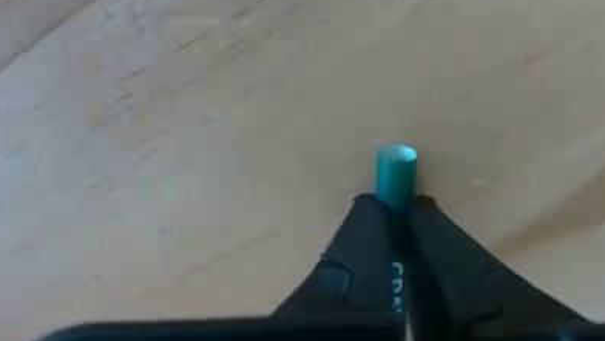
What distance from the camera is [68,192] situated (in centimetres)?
10.8

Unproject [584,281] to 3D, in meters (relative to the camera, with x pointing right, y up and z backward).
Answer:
(0.071, -0.028, -0.121)

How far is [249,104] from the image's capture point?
0.099 m

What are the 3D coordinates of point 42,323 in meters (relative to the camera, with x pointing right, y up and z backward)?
(-0.059, -0.035, -0.124)

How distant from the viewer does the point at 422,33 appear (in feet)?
0.301

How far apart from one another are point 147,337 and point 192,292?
8.6cm

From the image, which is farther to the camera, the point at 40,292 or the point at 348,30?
the point at 40,292

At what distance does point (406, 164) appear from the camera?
100mm

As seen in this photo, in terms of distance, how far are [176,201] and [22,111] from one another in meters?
0.033

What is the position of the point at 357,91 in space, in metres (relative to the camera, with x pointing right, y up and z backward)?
(0.011, 0.016, -0.097)

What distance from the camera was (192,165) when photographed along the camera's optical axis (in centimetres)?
10.5

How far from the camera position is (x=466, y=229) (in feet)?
0.372

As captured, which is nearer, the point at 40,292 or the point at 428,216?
the point at 428,216

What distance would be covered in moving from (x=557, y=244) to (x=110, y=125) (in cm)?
10.3

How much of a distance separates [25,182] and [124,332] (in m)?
0.081

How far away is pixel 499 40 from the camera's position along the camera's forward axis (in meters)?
0.092

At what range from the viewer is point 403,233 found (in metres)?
0.092

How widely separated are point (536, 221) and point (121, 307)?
0.098 meters

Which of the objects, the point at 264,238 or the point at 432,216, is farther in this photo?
the point at 264,238

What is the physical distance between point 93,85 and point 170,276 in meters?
0.046

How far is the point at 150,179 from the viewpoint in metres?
0.107
